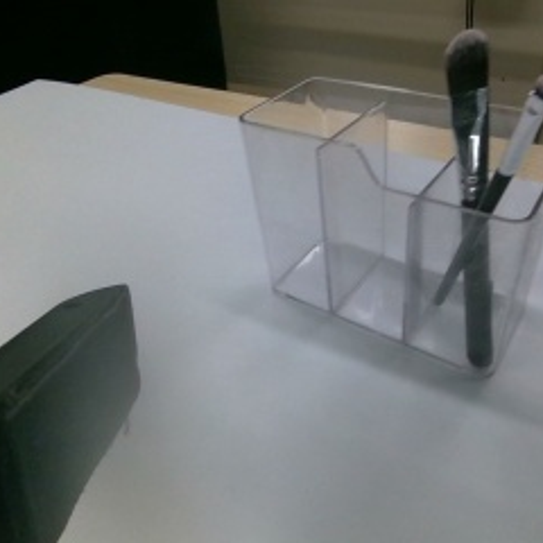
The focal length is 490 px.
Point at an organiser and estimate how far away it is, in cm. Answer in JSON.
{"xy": [365, 220], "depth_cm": 20.4}
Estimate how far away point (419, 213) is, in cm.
18.6
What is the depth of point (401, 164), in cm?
25.2
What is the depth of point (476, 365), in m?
0.220
